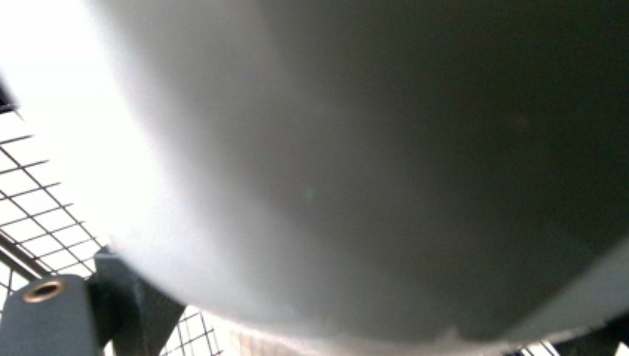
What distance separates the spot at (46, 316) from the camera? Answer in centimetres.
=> 5.3 centimetres
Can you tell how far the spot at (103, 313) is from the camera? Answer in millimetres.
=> 62 millimetres
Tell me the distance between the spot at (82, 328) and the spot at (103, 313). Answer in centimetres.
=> 1.1 centimetres
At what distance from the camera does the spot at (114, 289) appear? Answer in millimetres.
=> 64 millimetres
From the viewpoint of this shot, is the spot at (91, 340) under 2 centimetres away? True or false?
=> false
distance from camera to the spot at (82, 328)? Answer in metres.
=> 0.052 metres
